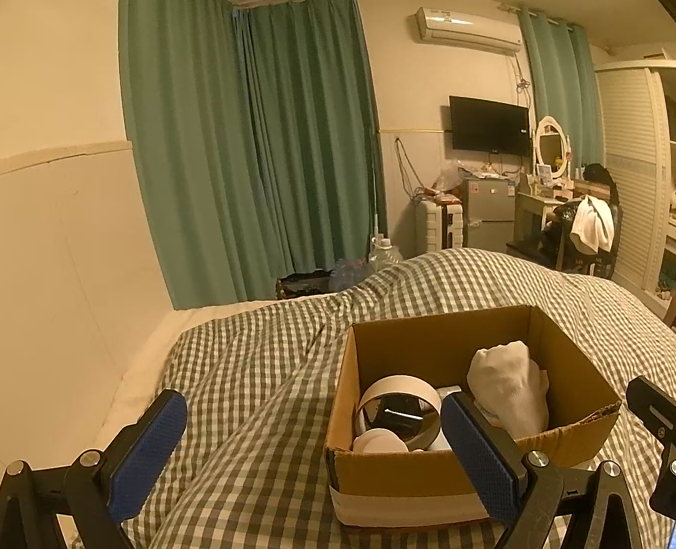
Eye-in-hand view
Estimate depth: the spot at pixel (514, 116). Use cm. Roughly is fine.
198 centimeters
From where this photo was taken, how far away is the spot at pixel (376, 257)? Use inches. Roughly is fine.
73 inches
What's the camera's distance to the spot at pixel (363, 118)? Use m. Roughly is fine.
2.20 meters
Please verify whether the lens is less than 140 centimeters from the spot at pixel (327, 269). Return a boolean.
false
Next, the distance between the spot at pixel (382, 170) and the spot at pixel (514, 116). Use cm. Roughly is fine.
124 centimeters
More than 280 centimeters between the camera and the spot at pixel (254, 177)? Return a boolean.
false
